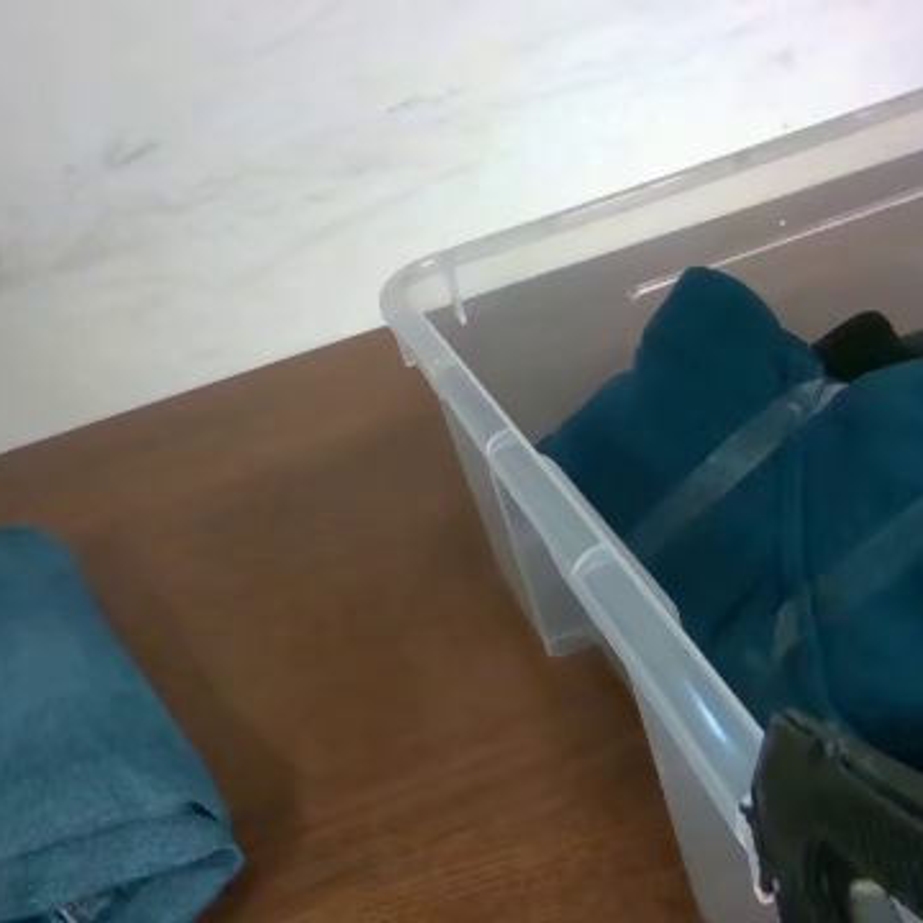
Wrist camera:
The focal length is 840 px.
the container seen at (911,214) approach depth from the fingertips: 27cm.
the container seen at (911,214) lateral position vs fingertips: Right by 22cm.
